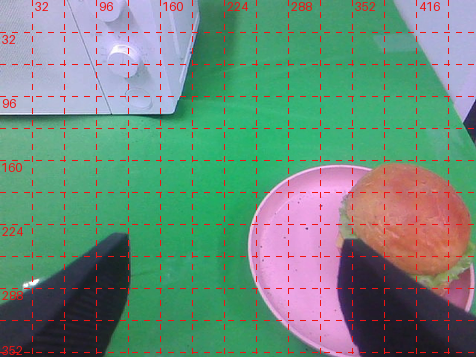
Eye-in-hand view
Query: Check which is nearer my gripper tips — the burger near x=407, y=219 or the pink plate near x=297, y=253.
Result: the burger
